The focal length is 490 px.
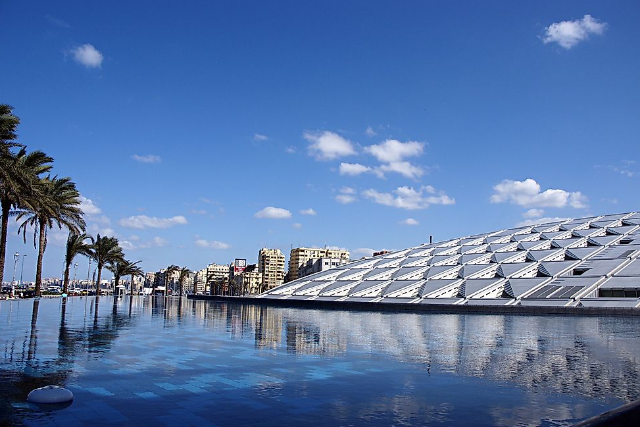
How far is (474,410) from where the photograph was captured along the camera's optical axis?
5.48 metres

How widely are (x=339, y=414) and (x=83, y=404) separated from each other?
9.13ft

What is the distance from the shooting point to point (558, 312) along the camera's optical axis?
2311 cm

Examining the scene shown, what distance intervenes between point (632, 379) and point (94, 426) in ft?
23.6

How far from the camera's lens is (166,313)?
24079mm

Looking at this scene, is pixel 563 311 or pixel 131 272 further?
pixel 131 272

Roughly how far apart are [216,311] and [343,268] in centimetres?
1844

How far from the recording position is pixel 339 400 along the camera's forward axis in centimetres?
587

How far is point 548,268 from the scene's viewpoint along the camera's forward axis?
29221mm

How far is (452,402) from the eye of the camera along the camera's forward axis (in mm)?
5801

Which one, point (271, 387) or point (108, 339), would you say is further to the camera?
point (108, 339)

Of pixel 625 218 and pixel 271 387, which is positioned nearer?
pixel 271 387

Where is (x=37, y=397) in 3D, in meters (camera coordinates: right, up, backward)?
(-3.08, -2.01, -5.38)

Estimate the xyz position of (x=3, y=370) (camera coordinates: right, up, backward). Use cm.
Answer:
(-458, -227, -715)

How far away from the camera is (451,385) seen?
6802 mm

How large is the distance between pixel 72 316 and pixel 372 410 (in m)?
16.6

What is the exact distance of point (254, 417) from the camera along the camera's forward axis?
5.01 m

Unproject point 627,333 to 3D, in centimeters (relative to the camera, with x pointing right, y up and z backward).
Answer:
(924, -360, -1472)

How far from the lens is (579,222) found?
39.9 meters

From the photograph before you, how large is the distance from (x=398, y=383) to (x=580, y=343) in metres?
7.40

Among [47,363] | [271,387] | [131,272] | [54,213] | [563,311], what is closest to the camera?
[271,387]

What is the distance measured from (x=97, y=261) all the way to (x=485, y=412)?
5960 cm

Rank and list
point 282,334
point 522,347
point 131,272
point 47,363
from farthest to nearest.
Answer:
point 131,272 > point 282,334 > point 522,347 > point 47,363
